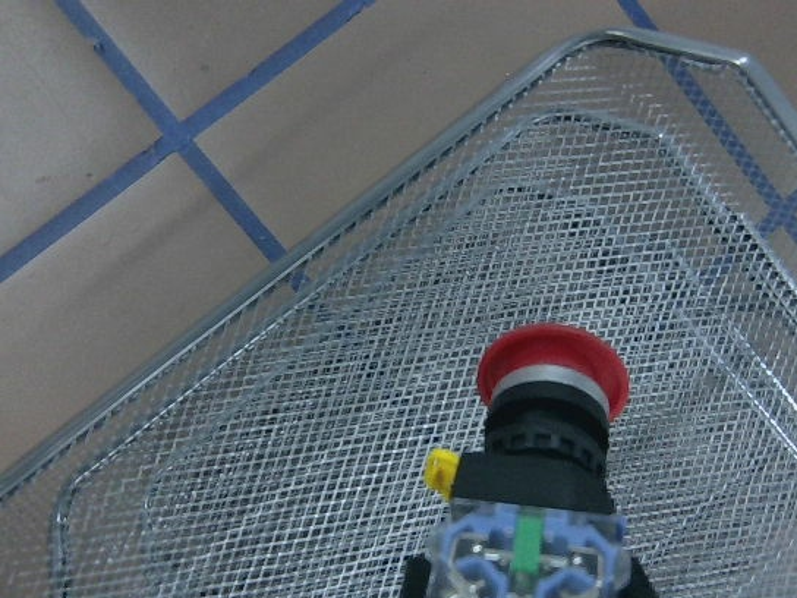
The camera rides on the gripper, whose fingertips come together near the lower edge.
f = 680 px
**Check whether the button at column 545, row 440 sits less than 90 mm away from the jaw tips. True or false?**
True

